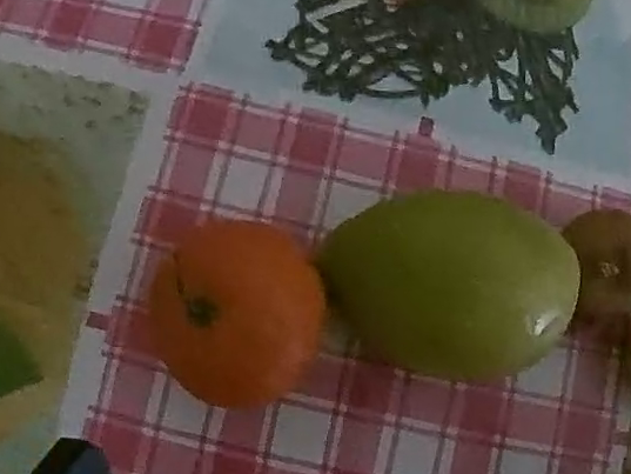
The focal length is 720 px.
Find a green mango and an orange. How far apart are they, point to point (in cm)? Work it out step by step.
Green mango: pixel (451, 281), depth ≈ 13.5 cm
Orange: pixel (237, 312), depth ≈ 12.8 cm
Offset in the image plane ≈ 3.9 cm
Depth offset = 13.5 − 12.8 = 0.7 cm
Distance = √(offset in the image plane² + depth offset²) = √(3.9² + 0.7²) = 4.0 cm
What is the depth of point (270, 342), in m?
0.129
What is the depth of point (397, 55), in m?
0.178
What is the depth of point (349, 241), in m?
0.141
